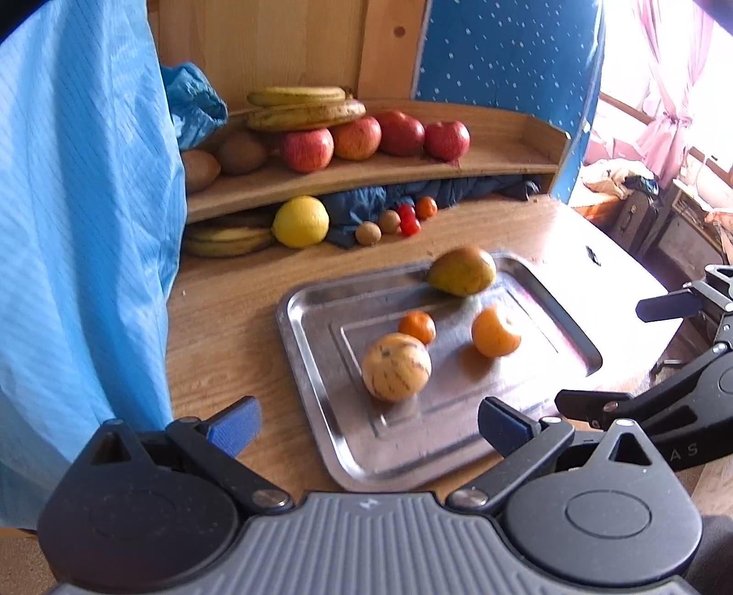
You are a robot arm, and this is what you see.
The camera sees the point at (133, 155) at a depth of 0.219 m.
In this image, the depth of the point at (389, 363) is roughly 0.237 m.
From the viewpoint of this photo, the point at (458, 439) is 0.245 m away.
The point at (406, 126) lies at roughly 0.403 m from the camera.
